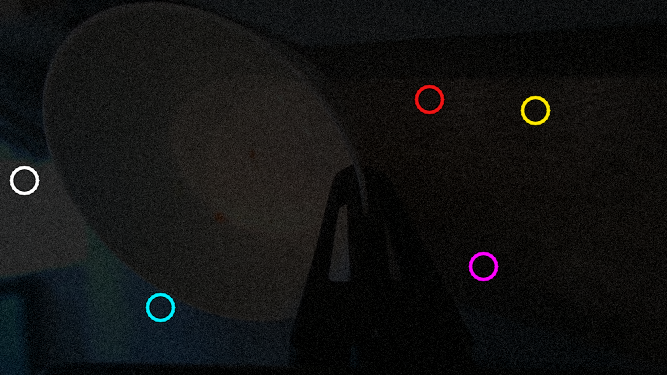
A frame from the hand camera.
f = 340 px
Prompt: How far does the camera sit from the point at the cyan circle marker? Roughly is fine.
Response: 117 centimeters

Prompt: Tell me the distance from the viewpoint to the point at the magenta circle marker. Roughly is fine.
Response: 62 centimeters

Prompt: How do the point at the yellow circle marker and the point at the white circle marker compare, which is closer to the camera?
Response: the point at the yellow circle marker

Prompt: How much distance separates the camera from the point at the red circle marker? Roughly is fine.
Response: 64 centimeters

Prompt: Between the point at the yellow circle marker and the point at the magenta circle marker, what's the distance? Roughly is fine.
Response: 29 centimeters

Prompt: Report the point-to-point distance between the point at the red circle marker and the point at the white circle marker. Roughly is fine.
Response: 206 centimeters

